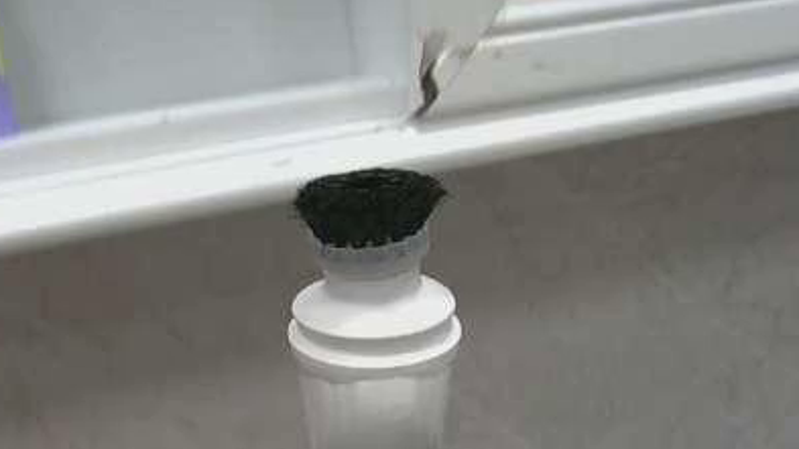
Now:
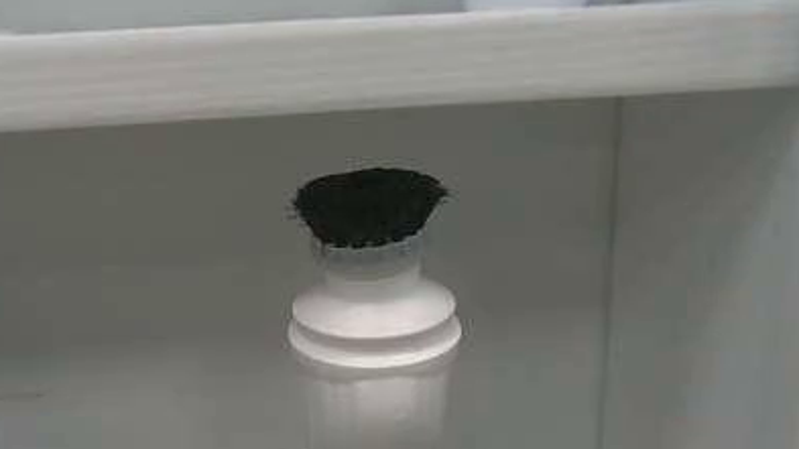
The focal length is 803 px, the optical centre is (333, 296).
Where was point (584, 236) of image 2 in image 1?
out of view
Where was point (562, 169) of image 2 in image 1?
out of view
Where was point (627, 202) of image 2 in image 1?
out of view
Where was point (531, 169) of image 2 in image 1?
out of view
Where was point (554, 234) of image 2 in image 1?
out of view
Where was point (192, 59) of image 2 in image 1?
out of view
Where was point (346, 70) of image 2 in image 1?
out of view
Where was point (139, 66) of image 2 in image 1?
out of view
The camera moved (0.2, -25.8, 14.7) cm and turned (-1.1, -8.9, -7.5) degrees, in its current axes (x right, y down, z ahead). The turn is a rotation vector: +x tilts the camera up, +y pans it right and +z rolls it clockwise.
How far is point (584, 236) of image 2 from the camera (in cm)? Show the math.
Same point in image 1: out of view, so can't triangulate
Estimated depth ≈ 26.6 cm
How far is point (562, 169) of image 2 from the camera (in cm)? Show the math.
Same point in image 1: out of view, so can't triangulate
Estimated depth ≈ 25.8 cm
